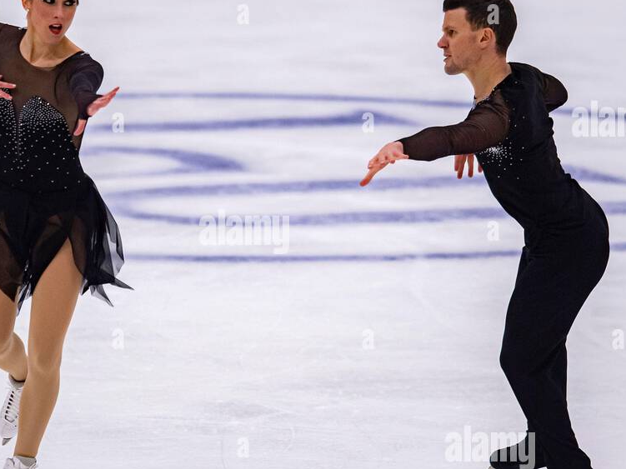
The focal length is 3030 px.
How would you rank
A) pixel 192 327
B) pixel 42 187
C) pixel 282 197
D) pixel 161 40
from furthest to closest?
pixel 161 40
pixel 282 197
pixel 192 327
pixel 42 187

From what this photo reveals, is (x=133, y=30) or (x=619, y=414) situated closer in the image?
(x=619, y=414)

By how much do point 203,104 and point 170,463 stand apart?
7.65 metres

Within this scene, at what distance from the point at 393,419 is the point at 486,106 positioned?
6.50 feet

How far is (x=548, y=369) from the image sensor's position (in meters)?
7.69

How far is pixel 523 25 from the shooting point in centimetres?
1725

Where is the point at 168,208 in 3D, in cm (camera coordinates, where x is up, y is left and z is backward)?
(11, 64, -1341)

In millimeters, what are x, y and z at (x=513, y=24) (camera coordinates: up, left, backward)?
(520, -495, -7524)

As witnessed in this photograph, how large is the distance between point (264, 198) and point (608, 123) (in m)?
2.36

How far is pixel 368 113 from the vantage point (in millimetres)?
15355

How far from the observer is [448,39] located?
24.8 ft

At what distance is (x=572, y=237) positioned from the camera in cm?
758

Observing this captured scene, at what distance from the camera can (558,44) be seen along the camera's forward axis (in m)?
16.8

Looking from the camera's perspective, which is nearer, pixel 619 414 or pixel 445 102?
pixel 619 414

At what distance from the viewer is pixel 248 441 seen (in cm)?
873

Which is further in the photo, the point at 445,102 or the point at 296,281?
the point at 445,102

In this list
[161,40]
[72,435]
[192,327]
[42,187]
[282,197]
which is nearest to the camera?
[42,187]

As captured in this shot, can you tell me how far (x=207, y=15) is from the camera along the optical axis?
1759 cm

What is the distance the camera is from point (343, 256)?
12.4 meters

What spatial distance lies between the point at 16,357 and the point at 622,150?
714 centimetres

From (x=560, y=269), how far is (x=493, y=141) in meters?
0.56

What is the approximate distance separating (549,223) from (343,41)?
964cm

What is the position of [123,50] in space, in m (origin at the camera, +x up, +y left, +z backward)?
(1.02, 1.05, -16.74)
